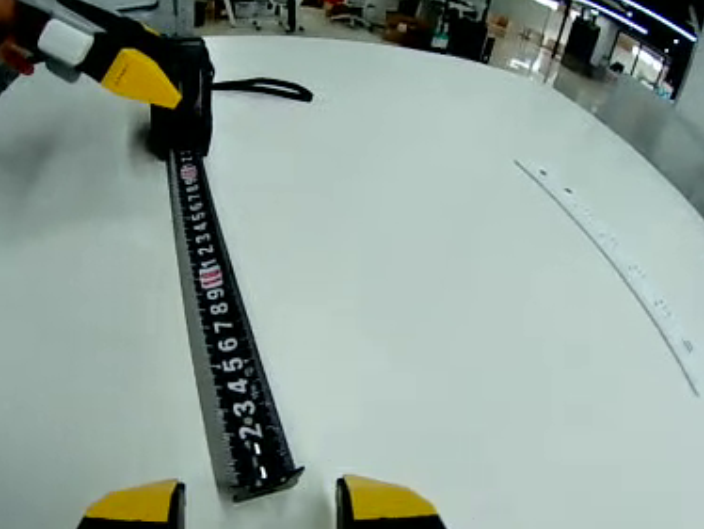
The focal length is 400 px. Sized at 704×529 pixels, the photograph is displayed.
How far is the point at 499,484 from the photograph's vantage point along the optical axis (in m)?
0.148

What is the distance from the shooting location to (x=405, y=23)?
13.062 feet

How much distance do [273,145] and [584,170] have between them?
412 millimetres

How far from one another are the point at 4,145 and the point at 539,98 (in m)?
0.863

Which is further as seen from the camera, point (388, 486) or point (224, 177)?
point (224, 177)

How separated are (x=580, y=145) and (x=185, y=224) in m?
0.601

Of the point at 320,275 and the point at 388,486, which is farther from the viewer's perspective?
the point at 320,275

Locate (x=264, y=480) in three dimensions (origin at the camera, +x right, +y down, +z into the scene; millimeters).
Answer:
(-27, 72, 116)

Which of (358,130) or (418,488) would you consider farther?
(358,130)

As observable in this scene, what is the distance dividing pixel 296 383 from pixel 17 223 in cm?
20.5

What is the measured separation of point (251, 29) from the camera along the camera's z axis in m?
3.514

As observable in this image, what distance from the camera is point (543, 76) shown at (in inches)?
182.15

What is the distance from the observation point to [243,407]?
0.445 feet

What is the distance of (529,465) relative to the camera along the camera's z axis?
15.7cm

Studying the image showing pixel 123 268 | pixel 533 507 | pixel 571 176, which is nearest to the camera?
pixel 533 507

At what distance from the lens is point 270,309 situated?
187mm

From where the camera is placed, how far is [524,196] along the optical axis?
0.342 m

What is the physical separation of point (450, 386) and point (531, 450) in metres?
0.054

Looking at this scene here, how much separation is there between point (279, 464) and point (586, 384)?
184mm

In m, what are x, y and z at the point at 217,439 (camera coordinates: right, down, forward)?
(-0.050, 0.067, 0.136)

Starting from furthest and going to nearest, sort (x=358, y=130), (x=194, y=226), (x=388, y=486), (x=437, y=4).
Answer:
(x=437, y=4) → (x=358, y=130) → (x=194, y=226) → (x=388, y=486)

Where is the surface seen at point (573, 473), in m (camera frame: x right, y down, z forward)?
(0.118, 0.098, 0.158)

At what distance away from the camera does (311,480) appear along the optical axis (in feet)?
0.439
